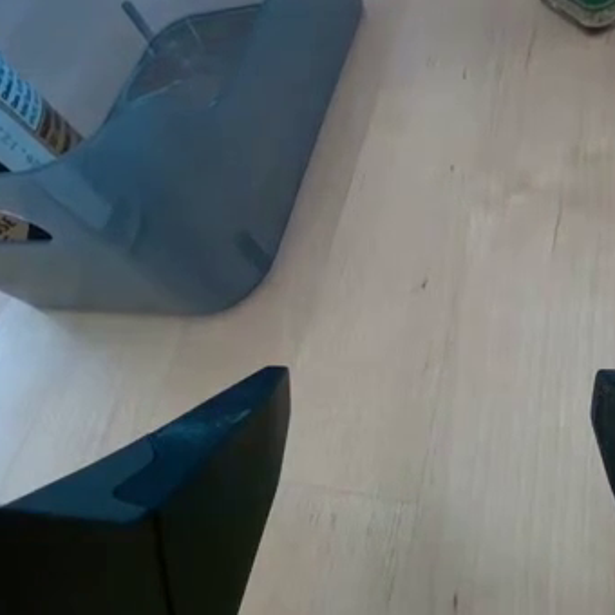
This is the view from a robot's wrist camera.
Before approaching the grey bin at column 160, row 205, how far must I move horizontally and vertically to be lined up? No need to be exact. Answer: Left 7 centimeters and up 2 centimeters.
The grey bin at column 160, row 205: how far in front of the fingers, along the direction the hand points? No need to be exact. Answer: 6 centimeters.
